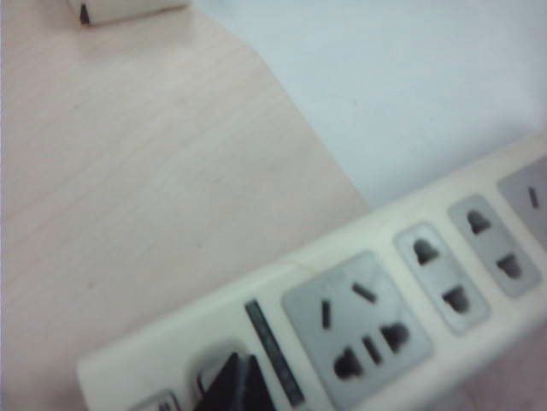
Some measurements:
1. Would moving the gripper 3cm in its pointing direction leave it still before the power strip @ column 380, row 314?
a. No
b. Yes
a
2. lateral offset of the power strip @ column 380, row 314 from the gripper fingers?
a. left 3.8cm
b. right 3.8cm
b
